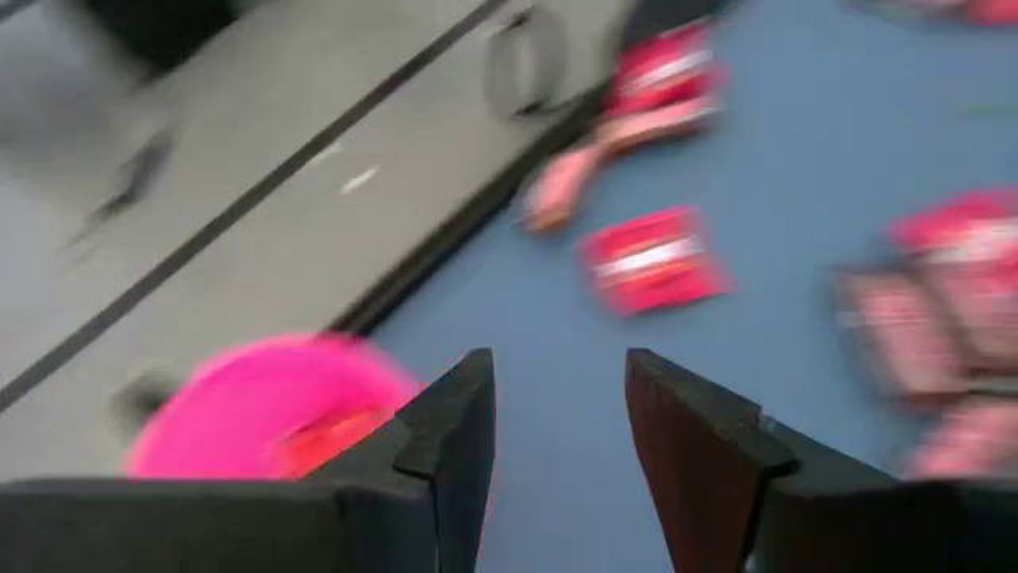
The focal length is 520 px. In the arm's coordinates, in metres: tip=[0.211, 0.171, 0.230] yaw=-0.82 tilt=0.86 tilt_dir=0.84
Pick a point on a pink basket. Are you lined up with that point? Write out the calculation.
Pink basket: pixel (263, 405)
Where the gripper would land if it went straight down: (574, 508)
Offset right in the picture: about -0.170 m
Offset up in the picture: about 0.049 m
Picture right, in the arm's axes = (cos(yaw), sin(yaw)) = (cos(-0.82), sin(-0.82)) = (0.682, -0.731)
Picture up, in the arm's axes = (-sin(yaw), cos(yaw)) = (0.731, 0.682)
Move = offset right * picture right + offset up * picture up = -0.170 * (0.682, -0.731) + 0.049 * (0.731, 0.682) = (-0.080, 0.158) m
Target = tip + move = (0.211, 0.171) + (-0.080, 0.158) = (0.131, 0.329) m
Distance to move = sqrt((-0.080)^2 + 0.158^2) = 0.177 m
Lined up (within 0.02 m)? 0.177 >= 0.02, so no
